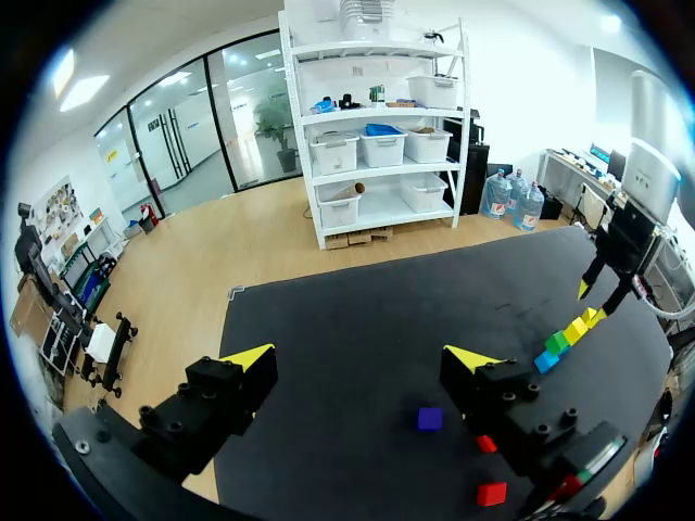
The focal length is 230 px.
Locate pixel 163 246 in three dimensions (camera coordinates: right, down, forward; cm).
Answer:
(-234.4, -22.0, 200.7)

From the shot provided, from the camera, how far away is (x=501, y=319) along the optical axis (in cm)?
35.5

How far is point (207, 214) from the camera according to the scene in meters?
2.45

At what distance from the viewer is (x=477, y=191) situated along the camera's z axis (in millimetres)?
1775

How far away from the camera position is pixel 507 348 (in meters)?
0.31

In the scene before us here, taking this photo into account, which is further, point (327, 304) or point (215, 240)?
point (215, 240)

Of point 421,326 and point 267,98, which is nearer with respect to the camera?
point 421,326

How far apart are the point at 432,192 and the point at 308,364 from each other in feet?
5.17

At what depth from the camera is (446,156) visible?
5.142 ft

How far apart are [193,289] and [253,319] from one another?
157.1cm

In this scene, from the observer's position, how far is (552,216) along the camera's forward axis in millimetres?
1826

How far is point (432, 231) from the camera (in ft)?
5.82

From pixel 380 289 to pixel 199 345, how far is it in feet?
4.39

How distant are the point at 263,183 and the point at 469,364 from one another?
3326 mm

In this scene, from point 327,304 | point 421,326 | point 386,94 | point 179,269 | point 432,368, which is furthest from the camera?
point 179,269

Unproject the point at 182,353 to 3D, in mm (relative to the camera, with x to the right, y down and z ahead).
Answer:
(-1129, 569, 1072)

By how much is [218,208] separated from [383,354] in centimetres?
298.3

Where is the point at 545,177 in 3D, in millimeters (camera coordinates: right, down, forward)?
(2369, -1108, 1995)

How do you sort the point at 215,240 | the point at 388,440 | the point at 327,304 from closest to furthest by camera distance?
the point at 388,440, the point at 327,304, the point at 215,240

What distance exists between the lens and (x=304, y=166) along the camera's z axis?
129.6 cm

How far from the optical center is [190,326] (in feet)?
4.05

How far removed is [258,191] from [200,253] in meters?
1.26
